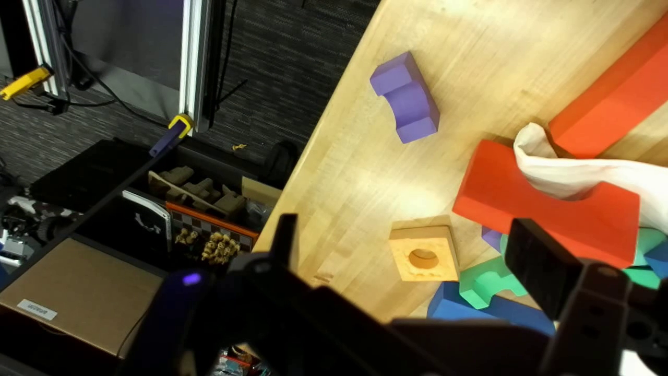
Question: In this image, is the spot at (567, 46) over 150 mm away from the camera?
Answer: Yep.

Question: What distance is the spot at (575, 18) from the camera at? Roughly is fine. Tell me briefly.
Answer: Maybe 321 mm.

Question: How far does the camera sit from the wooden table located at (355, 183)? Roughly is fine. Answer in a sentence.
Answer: It's 489 mm away.

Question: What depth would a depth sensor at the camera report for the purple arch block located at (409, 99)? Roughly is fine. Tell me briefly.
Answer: Close to 380 mm.

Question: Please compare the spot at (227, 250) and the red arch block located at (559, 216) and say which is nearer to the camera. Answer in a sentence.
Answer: The red arch block located at (559, 216) is closest.

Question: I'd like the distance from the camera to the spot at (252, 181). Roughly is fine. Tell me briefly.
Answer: Somewhere near 1582 mm.

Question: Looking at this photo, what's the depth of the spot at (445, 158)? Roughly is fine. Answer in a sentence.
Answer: It's roughly 430 mm from the lens.

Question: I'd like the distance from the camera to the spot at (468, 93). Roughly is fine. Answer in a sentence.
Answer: The spot at (468, 93) sits about 381 mm away.

